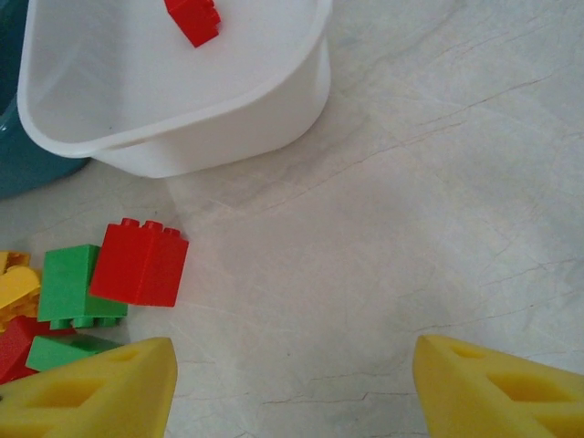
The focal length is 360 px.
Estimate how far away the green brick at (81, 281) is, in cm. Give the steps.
Physical span ≈ 4.3 cm
Edge pixels: (81, 245), (83, 328)
Span in the image = √((83 − 81)² + (328 − 245)²) = 83 px
Depth = focal length × physical span ÷ span in the image = 360 × 4.3 ÷ 83 = 18.7 cm
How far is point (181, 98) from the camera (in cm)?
23.4
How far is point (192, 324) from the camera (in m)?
0.194
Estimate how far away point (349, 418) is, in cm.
15.9
